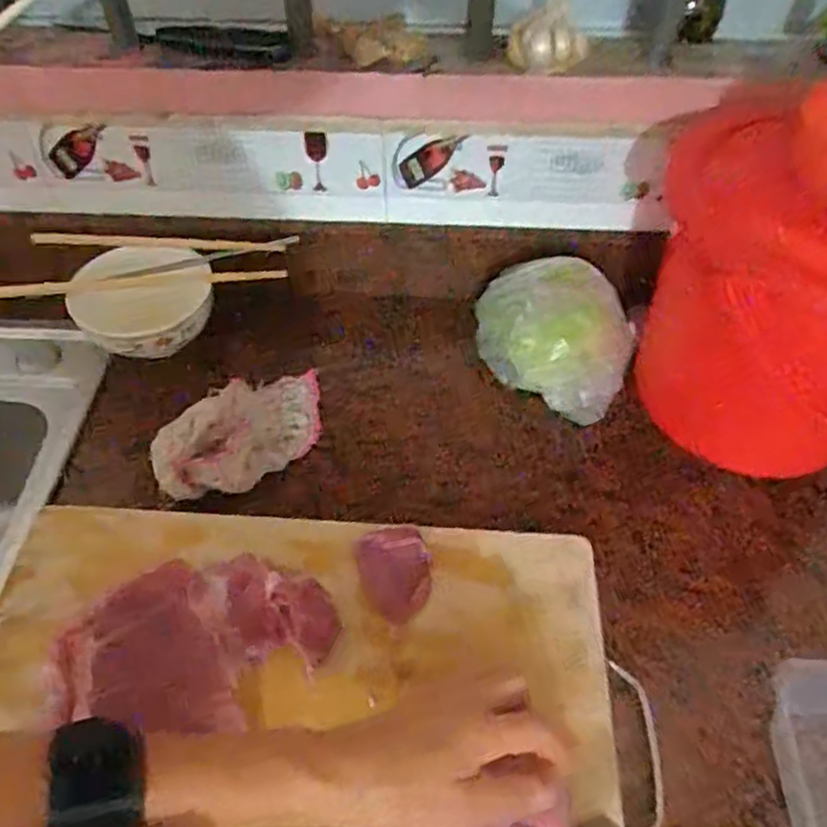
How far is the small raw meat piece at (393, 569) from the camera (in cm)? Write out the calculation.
Edge pixels: (394, 526), (395, 625)
Physical span ≈ 6.7 cm
Span in the image = √((395 − 394)² + (625 − 526)²) = 99 px
Focal length ≈ 720 px
Depth = focal length × physical span / span in the image = 720 × 6.7 / 99 = 48.7 cm
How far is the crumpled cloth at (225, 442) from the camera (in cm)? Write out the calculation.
Edge pixels: (157, 486), (319, 386)
Physical span ≈ 14.8 cm
Span in the image = √((319 − 157)² + (486 − 386)²) = 190 px
Depth = focal length × physical span / span in the image = 720 × 14.8 / 190 = 56.1 cm
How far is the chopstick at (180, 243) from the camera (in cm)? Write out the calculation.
Edge pixels: (30, 240), (293, 243)
Physical span ≈ 23.4 cm
Span in the image = √((293 − 30)² + (243 − 240)²) = 263 px
Depth = focal length × physical span / span in the image = 720 × 23.4 / 263 = 64.1 cm
